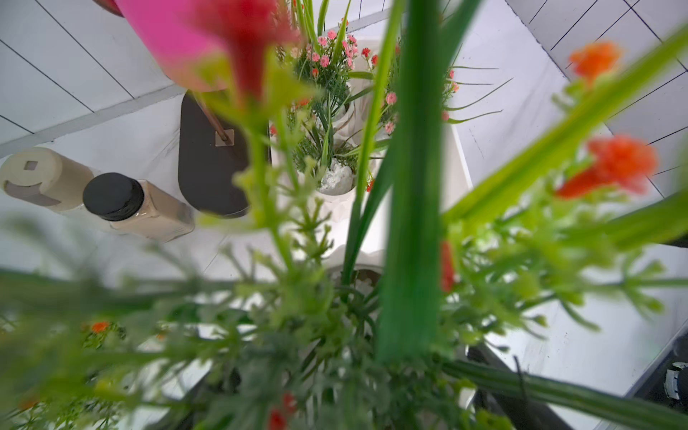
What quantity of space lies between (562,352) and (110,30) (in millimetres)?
743

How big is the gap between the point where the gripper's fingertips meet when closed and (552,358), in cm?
40.8

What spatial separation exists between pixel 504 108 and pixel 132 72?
2.013 ft

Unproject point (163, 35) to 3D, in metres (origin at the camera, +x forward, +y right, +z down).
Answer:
(0.165, -0.130, -0.115)

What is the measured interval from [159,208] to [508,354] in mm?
479

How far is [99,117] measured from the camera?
34.6 centimetres

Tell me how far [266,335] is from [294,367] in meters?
0.01

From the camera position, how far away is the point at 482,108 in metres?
0.44

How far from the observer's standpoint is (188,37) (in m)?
0.17

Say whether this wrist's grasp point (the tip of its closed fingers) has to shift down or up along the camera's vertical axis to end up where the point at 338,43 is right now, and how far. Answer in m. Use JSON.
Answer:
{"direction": "up", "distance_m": 0.212}

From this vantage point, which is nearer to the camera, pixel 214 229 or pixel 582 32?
pixel 214 229

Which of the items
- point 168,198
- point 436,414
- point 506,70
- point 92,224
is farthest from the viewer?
point 506,70

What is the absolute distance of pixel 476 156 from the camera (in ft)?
1.35

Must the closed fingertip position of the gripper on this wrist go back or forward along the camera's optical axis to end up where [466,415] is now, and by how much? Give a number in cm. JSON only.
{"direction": "back", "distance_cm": 3.3}

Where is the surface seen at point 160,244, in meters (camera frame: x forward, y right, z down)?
(0.316, -0.254, 0.036)

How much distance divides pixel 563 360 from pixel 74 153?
0.74 m

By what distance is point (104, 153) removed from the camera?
1.099 feet

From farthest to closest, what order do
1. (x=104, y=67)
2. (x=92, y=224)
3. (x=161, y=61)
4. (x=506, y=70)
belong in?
(x=506, y=70), (x=104, y=67), (x=92, y=224), (x=161, y=61)

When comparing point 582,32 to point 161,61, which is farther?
point 582,32

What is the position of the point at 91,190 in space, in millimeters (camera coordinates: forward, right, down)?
(224, -245, -22)

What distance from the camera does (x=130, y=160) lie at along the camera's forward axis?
337mm

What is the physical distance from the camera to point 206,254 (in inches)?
12.66

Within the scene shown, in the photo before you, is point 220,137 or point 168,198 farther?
point 220,137

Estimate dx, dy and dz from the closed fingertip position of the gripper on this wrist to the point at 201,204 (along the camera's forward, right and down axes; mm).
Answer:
(226, -204, -64)

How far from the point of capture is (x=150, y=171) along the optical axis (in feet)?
1.10

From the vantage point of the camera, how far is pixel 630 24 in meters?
0.43
